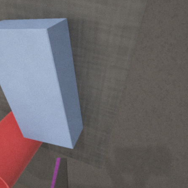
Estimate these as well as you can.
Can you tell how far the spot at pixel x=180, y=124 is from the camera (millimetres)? Estimated at 178 mm.
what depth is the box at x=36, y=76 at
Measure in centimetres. Somewhere near 14.9 cm.
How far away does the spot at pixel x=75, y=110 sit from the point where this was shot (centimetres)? The camera is 19.3 cm from the spot at pixel x=75, y=110.
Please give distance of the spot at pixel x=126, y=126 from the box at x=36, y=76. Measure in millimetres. 117 mm
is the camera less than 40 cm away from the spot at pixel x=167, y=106 yes
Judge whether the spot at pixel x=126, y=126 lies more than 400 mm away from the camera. no
